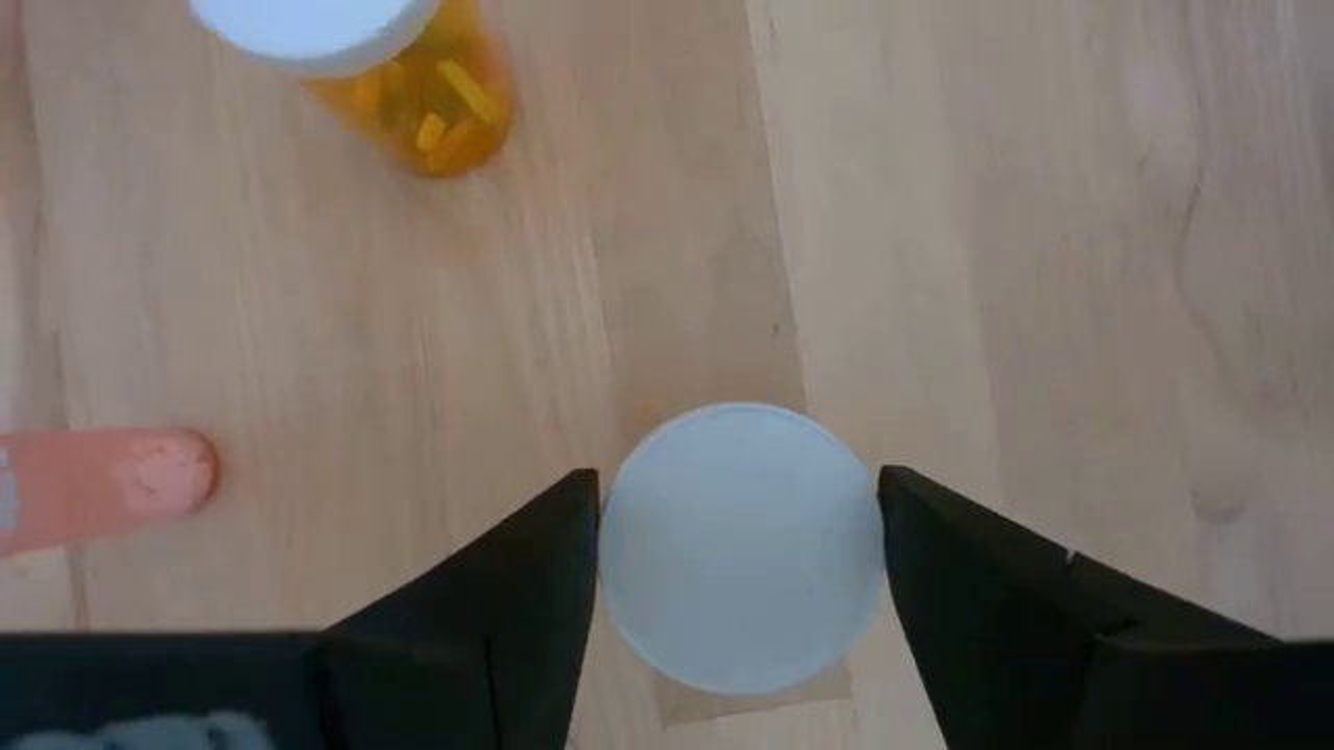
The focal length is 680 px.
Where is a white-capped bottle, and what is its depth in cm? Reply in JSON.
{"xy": [736, 546], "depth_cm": 10.3}
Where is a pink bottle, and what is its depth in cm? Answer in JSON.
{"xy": [101, 482], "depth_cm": 13.6}
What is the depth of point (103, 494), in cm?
13.7
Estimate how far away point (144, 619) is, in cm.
16.9
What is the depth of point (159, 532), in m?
0.170
